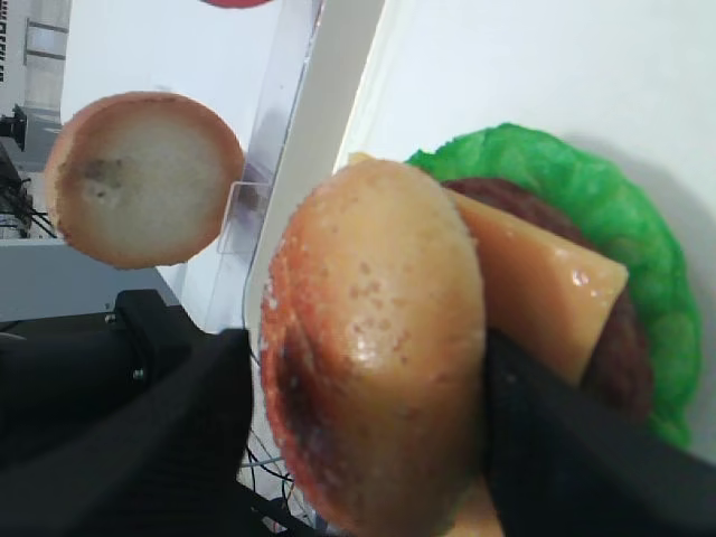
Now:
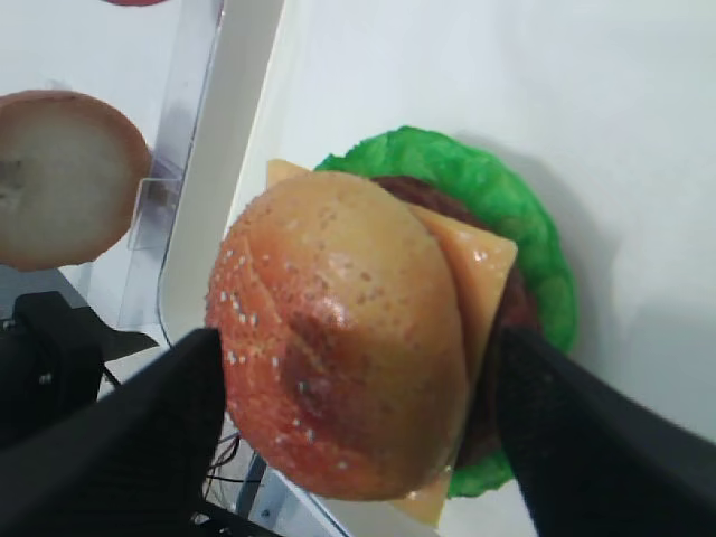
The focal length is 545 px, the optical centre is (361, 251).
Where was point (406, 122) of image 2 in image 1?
[509, 119]
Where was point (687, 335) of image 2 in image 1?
out of view
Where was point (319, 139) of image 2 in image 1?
[411, 143]
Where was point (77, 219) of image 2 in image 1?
[171, 220]
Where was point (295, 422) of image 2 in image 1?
moved
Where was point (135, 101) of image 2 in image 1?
[233, 106]
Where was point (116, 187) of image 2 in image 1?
[209, 189]
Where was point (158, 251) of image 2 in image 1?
[246, 255]
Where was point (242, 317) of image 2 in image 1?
moved
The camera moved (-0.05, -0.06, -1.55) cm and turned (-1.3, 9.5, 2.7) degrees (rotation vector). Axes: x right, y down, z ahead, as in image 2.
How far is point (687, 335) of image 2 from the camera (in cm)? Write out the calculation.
In image 1: out of view, so can't triangulate
Depth by eye ≈ 15.9 cm
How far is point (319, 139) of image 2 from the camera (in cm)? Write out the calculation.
In image 1: (411, 143)
Lens distortion: small
With the camera's turn undone = (411, 143) rotated by (1.3, -9.5, -2.7) degrees = (315, 130)
Disparity in y = 130 − 139 = -9 px, too small to triangulate
Depth by eye ≈ 23.8 cm
